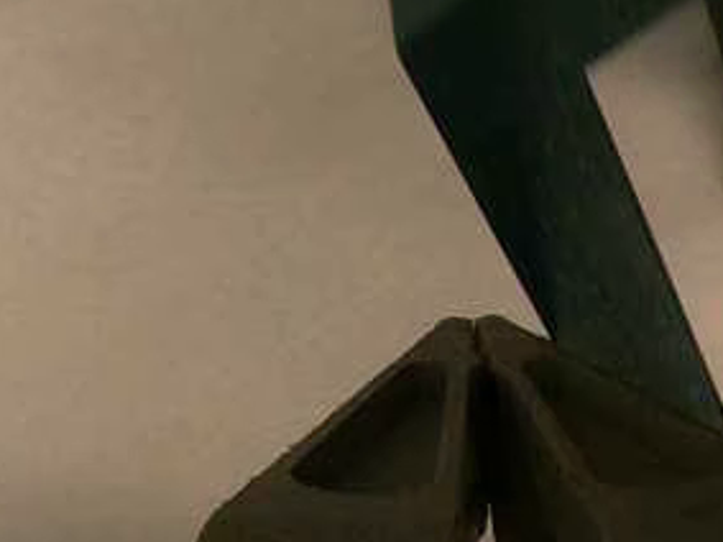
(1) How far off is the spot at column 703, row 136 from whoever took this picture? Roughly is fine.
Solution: 23 centimetres.
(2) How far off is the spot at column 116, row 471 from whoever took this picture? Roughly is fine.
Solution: 29 centimetres.
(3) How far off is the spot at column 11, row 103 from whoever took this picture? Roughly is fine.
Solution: 21 centimetres.
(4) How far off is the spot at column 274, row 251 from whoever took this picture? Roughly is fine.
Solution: 24 centimetres.
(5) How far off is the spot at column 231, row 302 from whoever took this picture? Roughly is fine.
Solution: 25 centimetres.
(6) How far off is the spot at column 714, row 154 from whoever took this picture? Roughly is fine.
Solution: 23 centimetres.
